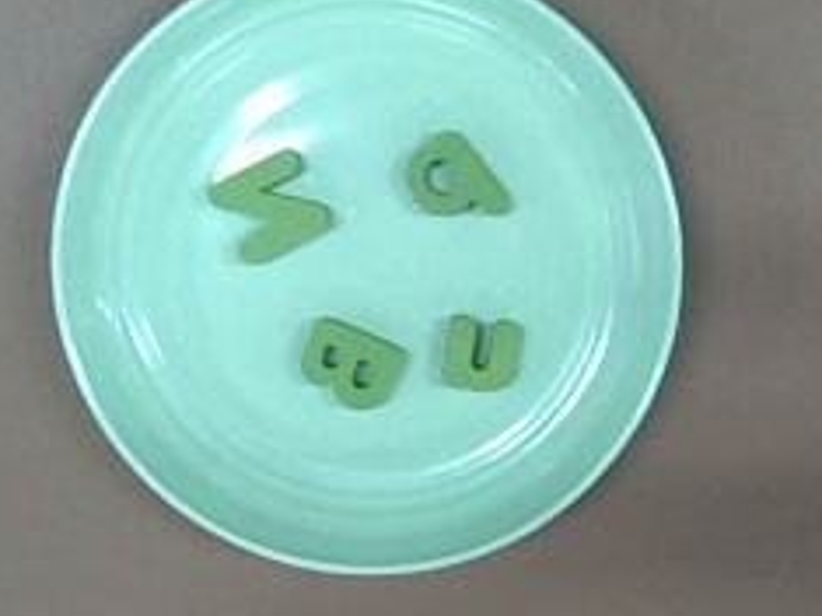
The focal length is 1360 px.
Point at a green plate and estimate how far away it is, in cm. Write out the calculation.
Pixel: (365, 239)
Endpoints: (54, 260), (680, 260)
Size in the image = 680 - 54 = 626 px
True size ~ 19.8 cm
Depth = focal length * true size / size in the image = 1360 * 19.8 / 626 = 43.0 cm
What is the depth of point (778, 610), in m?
0.489
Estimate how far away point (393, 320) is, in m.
0.455
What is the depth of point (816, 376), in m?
0.475
